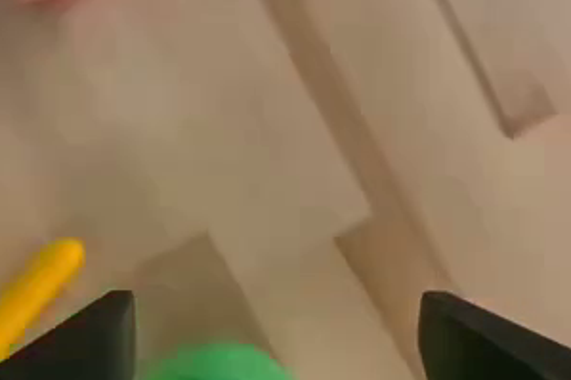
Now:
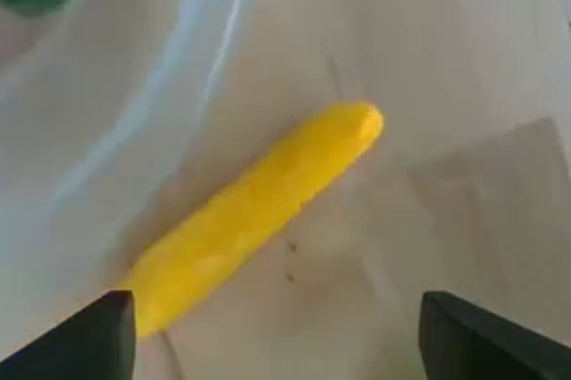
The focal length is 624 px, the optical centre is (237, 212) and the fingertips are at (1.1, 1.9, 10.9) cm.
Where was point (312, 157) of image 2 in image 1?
[36, 281]
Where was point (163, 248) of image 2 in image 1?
out of view
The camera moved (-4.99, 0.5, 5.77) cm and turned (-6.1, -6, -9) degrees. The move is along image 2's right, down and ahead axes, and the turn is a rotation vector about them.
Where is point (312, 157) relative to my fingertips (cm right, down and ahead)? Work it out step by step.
Match in image 1: (36, 281)
Lens distortion: small
Corrected for the turn = (36, 281) rotated by (6.1, 6, 9) degrees = (104, 187)
Disparity in x = 104 - 312 = -208 px
Pixels from centre = 104 - 237 = -133 px
Depth = (focal length * move right - pixels from centre * move ahead) / disparity = (624 * (-4.99) - (-133) * 5.77) / (-208) = (-3113.76 - (-767.41)) / (-208) = -2346.35 / (-208) = 11.3 cm
Right of the camera = (x - centre x) * depth / focal length = (312 - 237) * 11.3 / 624 = 1.4 cm
Down from the camera = (y - centre y) * depth / focal length = (157 - 212) * 11.3 / 624 = -1.0 cm
Offset = (right, down, depth) - fingertips = (1.4, -1.0, 11.3) - (1.1, 1.9, 10.9) = (0.3, -2.9, 0.4) cm
Is that point where the fingertips would close? no
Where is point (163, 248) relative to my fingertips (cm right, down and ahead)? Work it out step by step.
Match in image 1: out of view, so can't triangulate
Estimated depth ≈ 12.4 cm
Right of the camera = (x - centre x) * depth / focal length = (163 - 237) * 12.4 / 624 = -1.5 cm
Down from the camera = (y - centre y) * depth / focal length = (248 - 212) * 12.4 / 624 = 0.7 cm
Offset = (right, down, depth) - fingertips = (-1.5, 0.7, 12.4) - (1.1, 1.9, 10.9) = (-2.6, -1.2, 1.5) cm
Is that point where the fingertips would close? no
